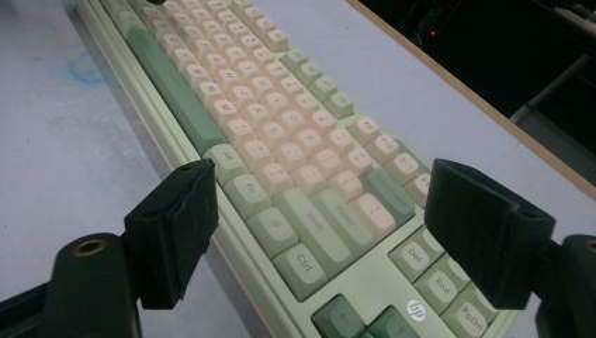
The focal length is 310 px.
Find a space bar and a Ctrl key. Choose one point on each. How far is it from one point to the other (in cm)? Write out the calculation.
Space bar: at (197, 123), depth ≈ 17.7 cm
Ctrl key: at (298, 268), depth ≈ 14.0 cm
Offset across the image ≈ 9.3 cm
Depth offset = 17.7 − 14.0 = 3.7 cm
Total distance = √(offset across the image² + depth offset²) = √(9.3² + 3.7²) = 10.0 cm
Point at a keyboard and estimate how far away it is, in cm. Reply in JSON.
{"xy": [346, 272], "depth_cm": 15.2}
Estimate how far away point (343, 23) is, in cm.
43.5
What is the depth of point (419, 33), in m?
1.75
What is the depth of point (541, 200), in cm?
30.7
